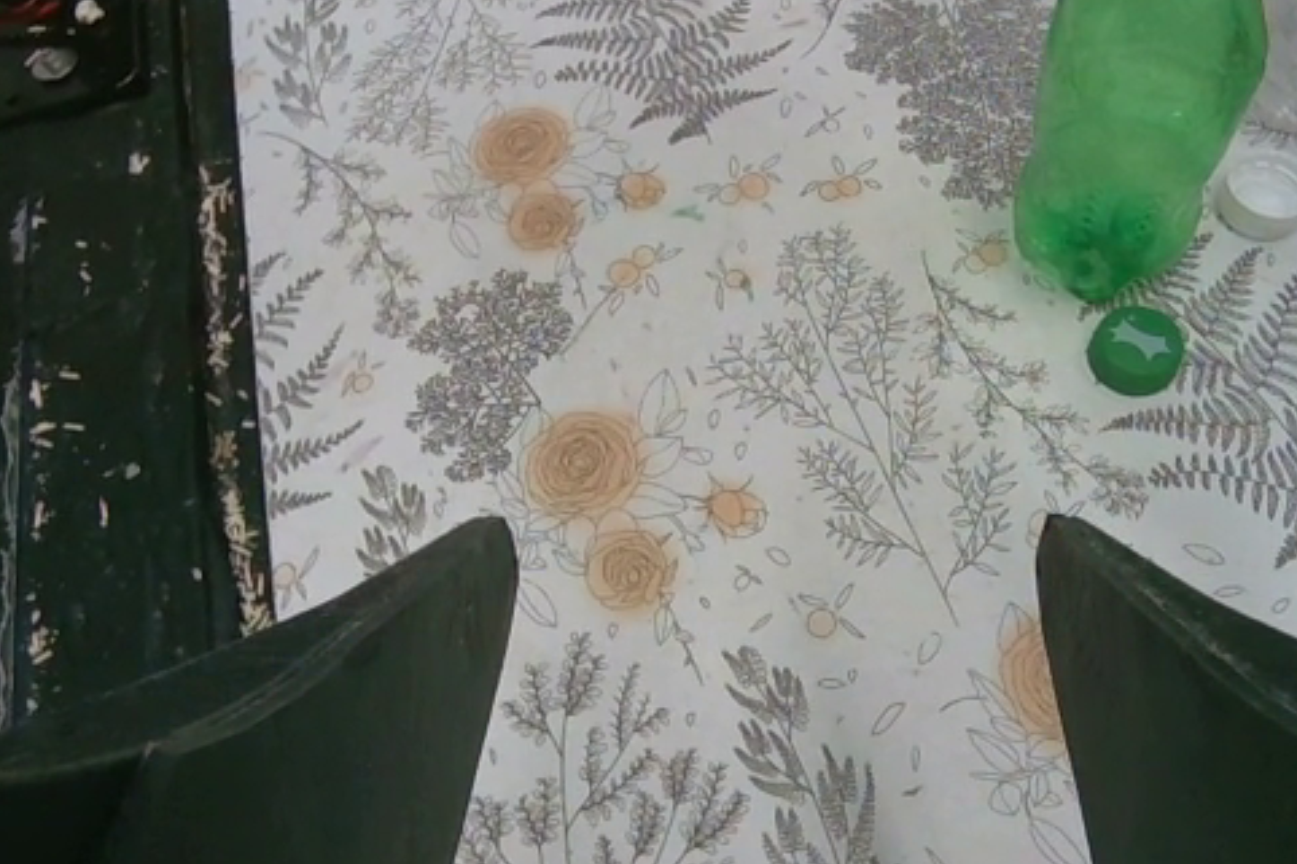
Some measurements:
Q1. Would a photo of the green bottle located at [1147, 63] taken from the same distance as one of the green cap located at [1134, 351] show it smaller?
A1. no

Q2. If I push the green bottle located at [1147, 63] from its left side, will it move away from the centre or toward the centre of the photo?
A2. away from the centre

Q3. Answer false or true: the green bottle located at [1147, 63] would be the shorter one if set beside the green cap located at [1134, 351].
A3. false

